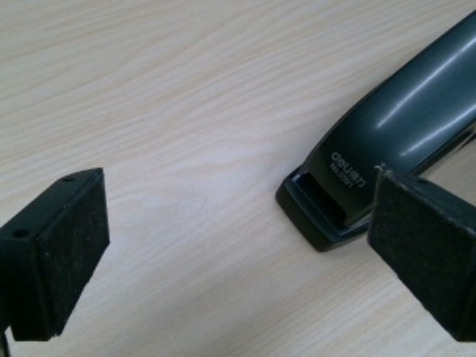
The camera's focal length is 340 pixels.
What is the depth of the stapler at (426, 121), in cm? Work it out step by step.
Physical size ≈ 4.5 cm
Endpoints: (392, 76), (450, 152)
Size in the image = √((450 − 392)² + (152 − 76)²) = 96 px
Depth = focal length × physical size / size in the image = 340 × 4.5 / 96 = 15.9 cm
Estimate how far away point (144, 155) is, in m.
0.21
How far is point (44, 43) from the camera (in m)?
0.26
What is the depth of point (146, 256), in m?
0.18
